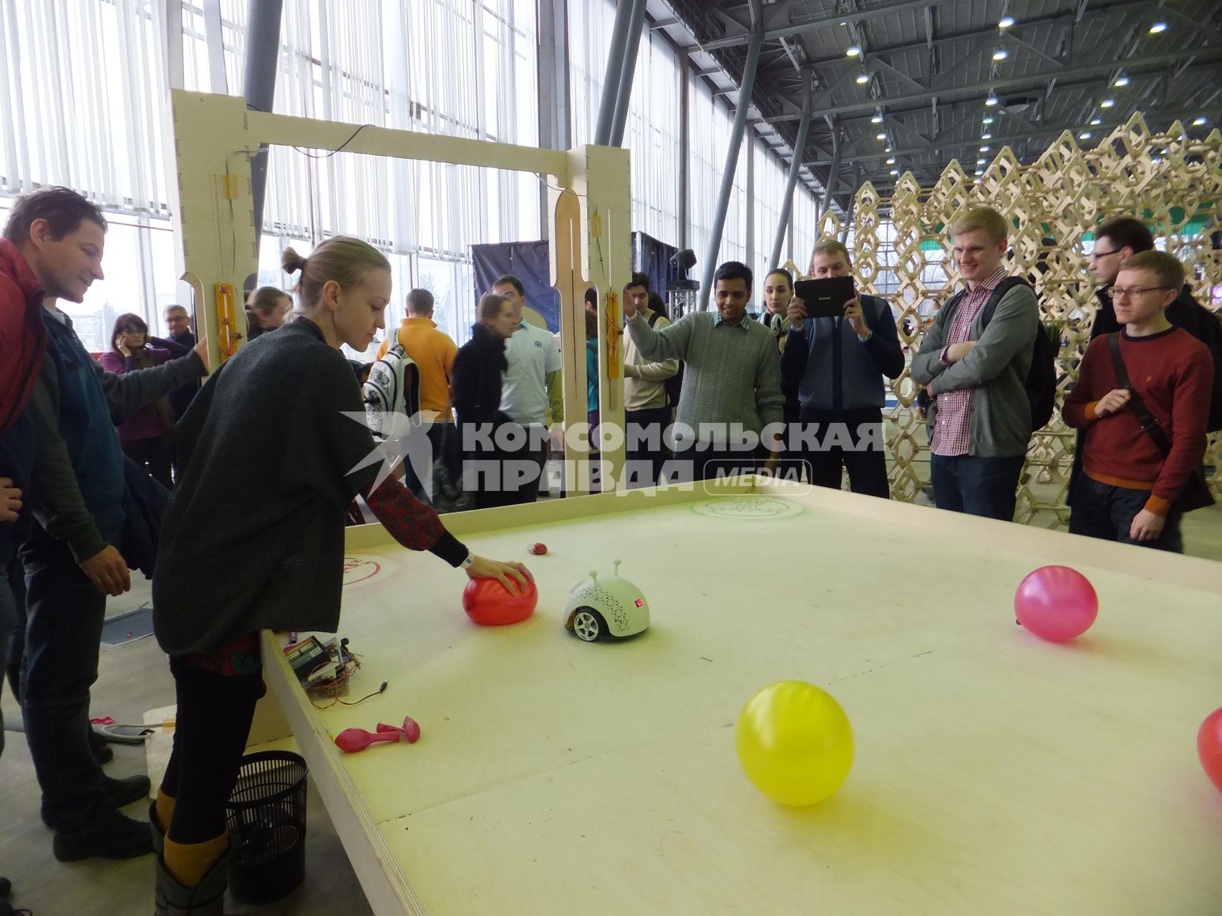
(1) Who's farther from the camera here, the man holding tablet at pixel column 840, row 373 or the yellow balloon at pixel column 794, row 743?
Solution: man holding tablet
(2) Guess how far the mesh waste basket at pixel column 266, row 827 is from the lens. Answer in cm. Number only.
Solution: 184.1
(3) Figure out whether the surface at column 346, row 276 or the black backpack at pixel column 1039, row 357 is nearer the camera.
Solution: surface at column 346, row 276
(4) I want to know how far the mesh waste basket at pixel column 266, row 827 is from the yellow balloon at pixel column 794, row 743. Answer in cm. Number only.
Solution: 125.9
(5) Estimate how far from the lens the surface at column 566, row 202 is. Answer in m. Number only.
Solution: 3.226
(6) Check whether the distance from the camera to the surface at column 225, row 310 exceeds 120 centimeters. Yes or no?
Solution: yes
